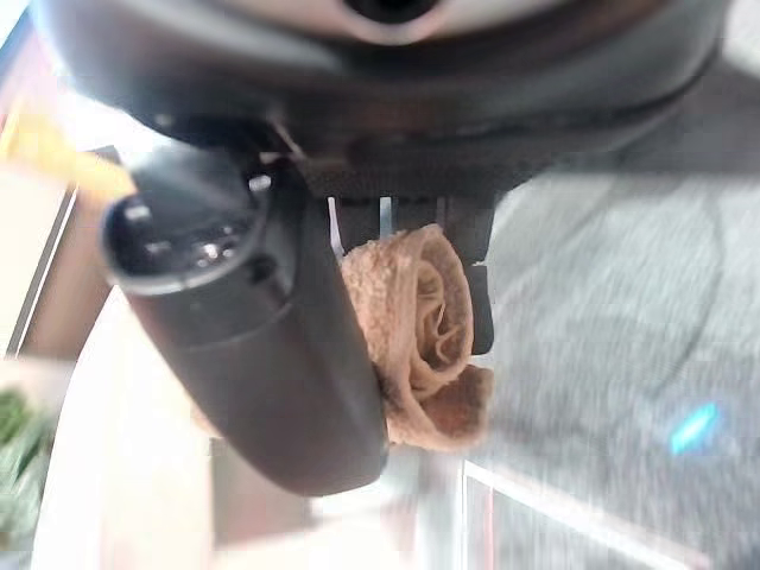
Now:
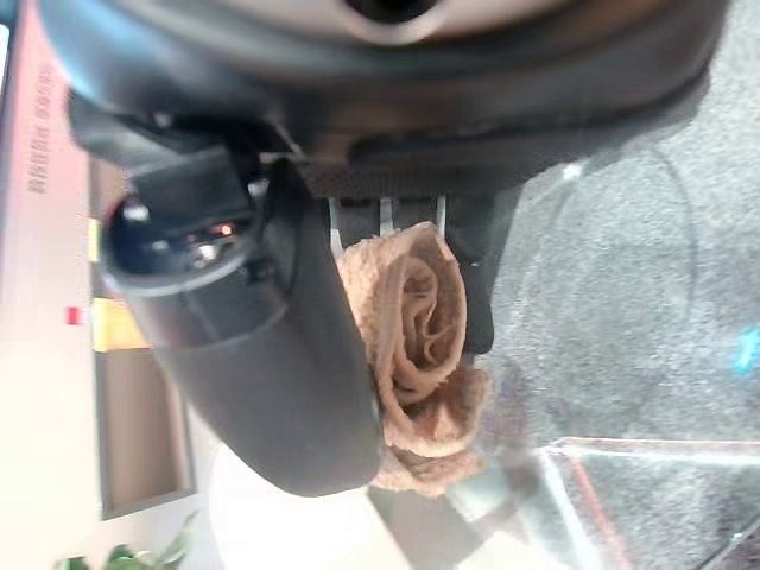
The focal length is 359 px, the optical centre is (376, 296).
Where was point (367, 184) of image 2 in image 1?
on the gripper
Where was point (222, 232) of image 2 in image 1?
moved
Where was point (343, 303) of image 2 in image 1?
moved
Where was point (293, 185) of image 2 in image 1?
on the gripper
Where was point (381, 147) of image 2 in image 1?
on the gripper
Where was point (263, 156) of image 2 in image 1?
on the gripper
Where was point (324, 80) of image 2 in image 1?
on the gripper
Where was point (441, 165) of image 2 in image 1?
on the gripper
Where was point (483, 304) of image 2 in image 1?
on the gripper
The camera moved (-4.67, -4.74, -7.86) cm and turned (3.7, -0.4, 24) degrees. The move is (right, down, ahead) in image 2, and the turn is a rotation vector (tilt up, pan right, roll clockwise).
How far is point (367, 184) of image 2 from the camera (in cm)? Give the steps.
In image 1: it moves with the camera, so can't triangulate
Depth: about 8.4 cm
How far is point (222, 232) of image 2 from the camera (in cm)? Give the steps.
In image 1: it moved, so can't triangulate
Depth: about 6.0 cm
